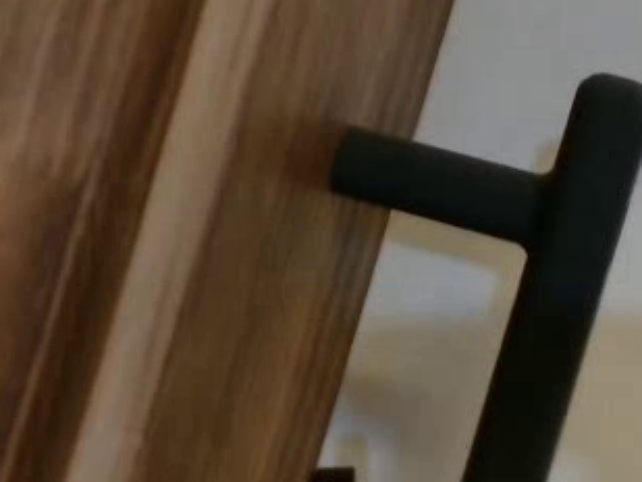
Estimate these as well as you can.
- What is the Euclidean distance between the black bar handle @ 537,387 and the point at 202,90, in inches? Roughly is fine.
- 3 inches
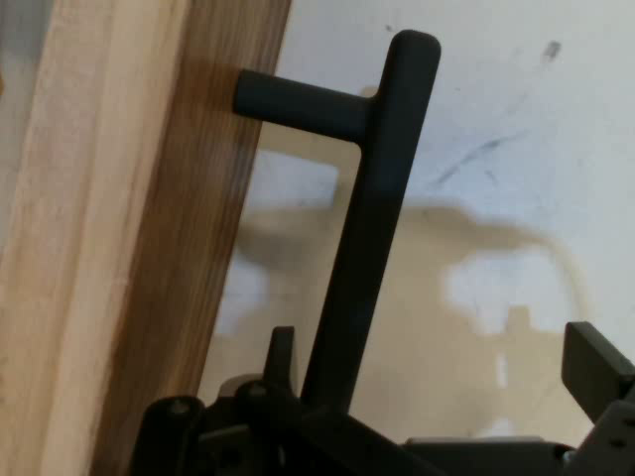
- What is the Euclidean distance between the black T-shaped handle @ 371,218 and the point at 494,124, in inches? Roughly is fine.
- 4 inches
